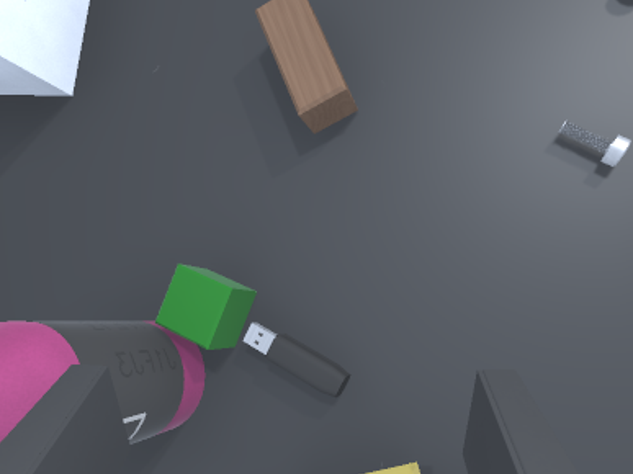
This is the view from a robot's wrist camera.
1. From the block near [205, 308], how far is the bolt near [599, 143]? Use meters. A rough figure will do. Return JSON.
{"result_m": 0.15}
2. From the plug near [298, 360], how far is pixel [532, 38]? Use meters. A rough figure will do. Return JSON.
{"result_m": 0.15}
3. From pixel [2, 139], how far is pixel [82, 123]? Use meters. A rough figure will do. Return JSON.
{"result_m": 0.05}
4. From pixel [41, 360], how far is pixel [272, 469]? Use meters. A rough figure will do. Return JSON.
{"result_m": 0.10}
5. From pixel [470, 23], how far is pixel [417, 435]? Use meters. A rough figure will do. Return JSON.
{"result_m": 0.16}
